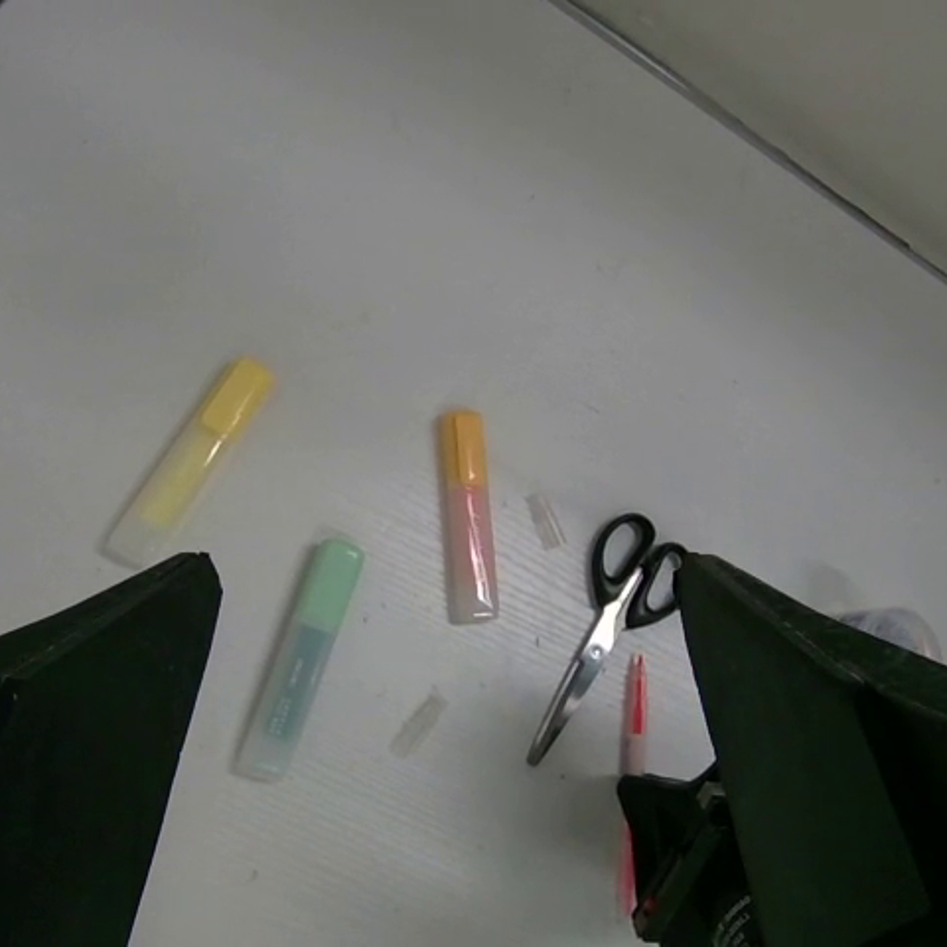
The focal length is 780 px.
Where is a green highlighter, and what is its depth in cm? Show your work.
Position in the image: (285, 701)
Endpoints: (256, 778), (344, 541)
Size in pixels = sqrt((344 - 256)^2 + (778 - 541)^2) = 253 px
Physical size: about 11.9 cm
Depth = focal length * physical size / size in pixels = 780 * 11.9 / 253 = 36.7 cm
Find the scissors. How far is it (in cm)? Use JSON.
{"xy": [622, 590], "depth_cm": 45.0}
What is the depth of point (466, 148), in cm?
49.3
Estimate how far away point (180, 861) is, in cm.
34.5
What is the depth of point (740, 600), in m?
0.118
